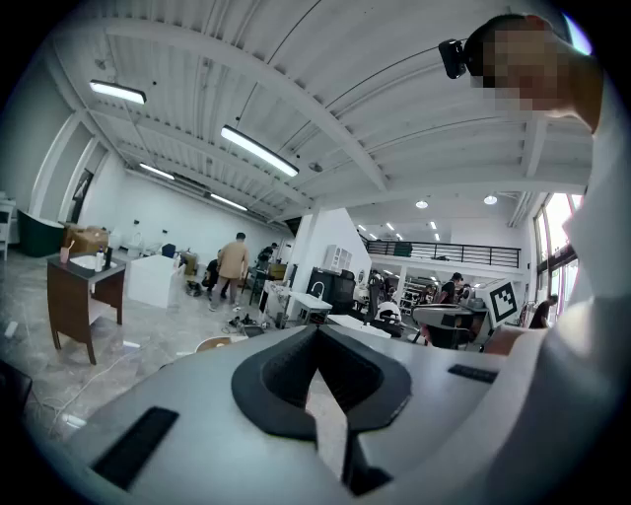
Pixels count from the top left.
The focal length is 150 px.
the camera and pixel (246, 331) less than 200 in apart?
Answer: yes
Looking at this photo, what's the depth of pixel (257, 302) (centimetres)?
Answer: 387.8 cm
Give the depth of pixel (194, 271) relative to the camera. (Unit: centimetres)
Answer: 432.3 cm
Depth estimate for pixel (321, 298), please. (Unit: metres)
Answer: 2.799 m
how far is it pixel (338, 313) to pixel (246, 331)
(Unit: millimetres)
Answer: 1581 mm
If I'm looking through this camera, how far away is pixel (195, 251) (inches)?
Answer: 172.4 in
